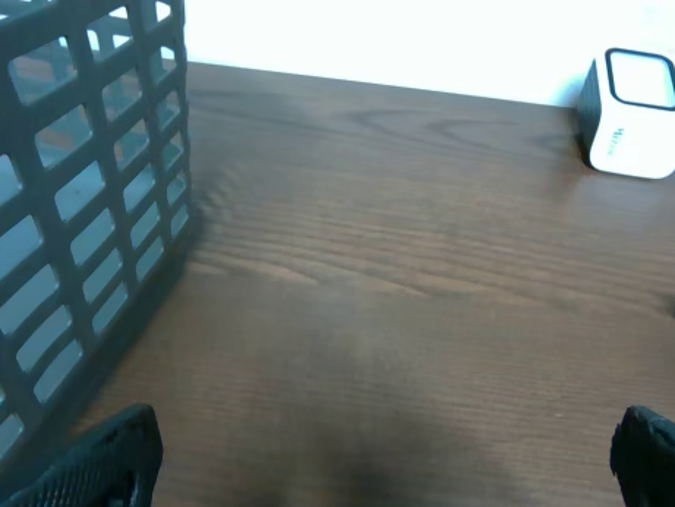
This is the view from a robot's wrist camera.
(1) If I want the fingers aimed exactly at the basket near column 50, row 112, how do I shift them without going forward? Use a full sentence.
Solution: The sideways and vertical offset from the gripper's axis to the basket is 10.7 cm left and 5.0 cm up.
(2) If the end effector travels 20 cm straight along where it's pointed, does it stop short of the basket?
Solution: Nope
